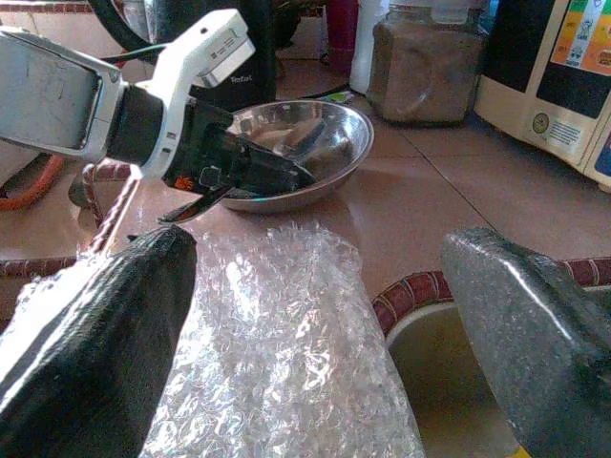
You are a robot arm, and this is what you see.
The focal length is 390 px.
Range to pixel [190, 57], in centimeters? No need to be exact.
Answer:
approximately 22 cm
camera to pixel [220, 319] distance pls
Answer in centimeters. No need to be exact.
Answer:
approximately 18 cm
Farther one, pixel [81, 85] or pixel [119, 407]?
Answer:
pixel [81, 85]
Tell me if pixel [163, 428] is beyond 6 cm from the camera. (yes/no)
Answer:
yes
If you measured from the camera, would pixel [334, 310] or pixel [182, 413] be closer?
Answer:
pixel [182, 413]
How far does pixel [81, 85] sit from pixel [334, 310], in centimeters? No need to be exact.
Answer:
approximately 17 cm
